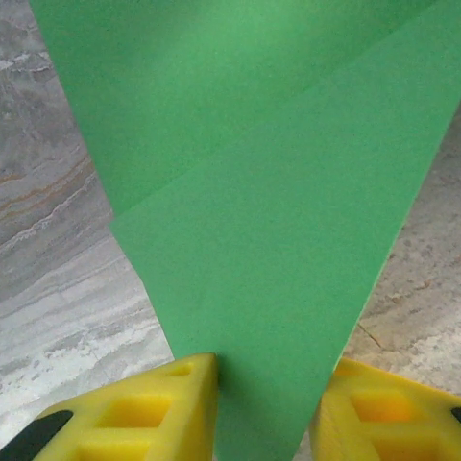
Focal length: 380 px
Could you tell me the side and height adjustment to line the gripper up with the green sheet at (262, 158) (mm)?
1 millimeter to the right and 48 millimeters up.
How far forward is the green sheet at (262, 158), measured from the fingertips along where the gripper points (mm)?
Approx. 23 millimeters.
